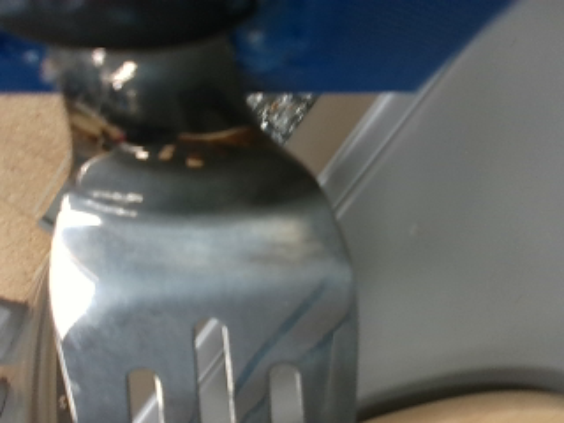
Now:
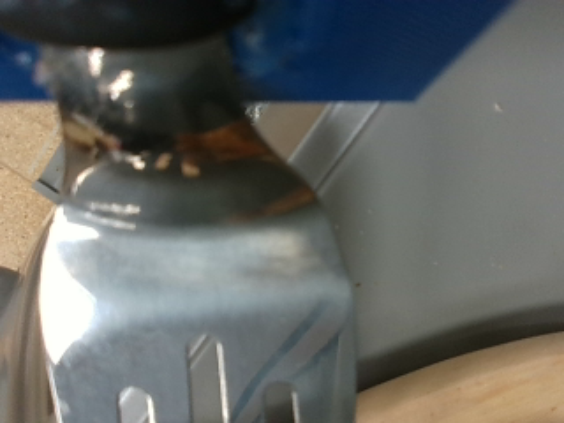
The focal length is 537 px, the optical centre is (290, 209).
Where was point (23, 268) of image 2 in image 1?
[32, 300]
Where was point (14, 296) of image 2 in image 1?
[25, 330]
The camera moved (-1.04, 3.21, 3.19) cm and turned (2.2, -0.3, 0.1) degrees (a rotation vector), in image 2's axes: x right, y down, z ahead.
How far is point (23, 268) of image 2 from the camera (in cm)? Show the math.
Match in image 1: (32, 300)
Lens distortion: small
With the camera's turn undone = (32, 300) rotated by (-2.2, 0.3, -0.1) degrees = (34, 322)
Parallax in y = 322 - 268 = 54 px
Pixels from centre = 322 - 209 = 113 px
Depth = (focal length * move down - pixels from centre * move ahead) / parallax = (537 * 3.21 - 113 * 3.19) / 54 = (1723.77 - 360.47) / 54 = 1363.3 / 54 = 25.2 cm
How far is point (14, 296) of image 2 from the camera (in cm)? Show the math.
Match in image 1: (25, 330)
Lens distortion: small
With the camera's turn undone = (25, 330) rotated by (-2.2, 0.3, -0.1) degrees = (26, 352)
Parallax in y = 352 - 296 = 56 px
Pixels from centre = 352 - 209 = 143 px
Depth = (focal length * move down - pixels from centre * move ahead) / parallax = (537 * 3.21 - 143 * 3.19) / 56 = (1723.77 - 456.17) / 56 = 1267.6 / 56 = 22.6 cm
